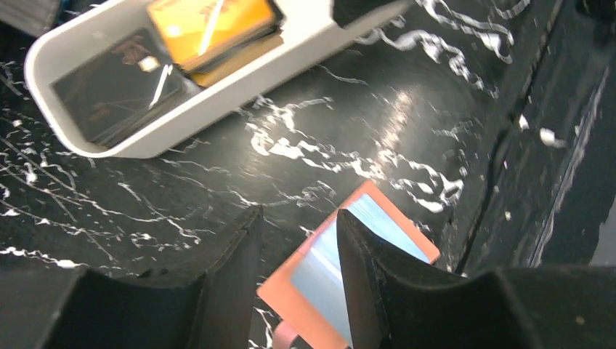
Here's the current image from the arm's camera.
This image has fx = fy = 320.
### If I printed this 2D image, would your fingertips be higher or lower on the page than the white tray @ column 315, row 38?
Lower.

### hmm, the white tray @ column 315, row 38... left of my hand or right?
Right.

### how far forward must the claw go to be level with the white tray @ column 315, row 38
Approx. 16.0 cm.

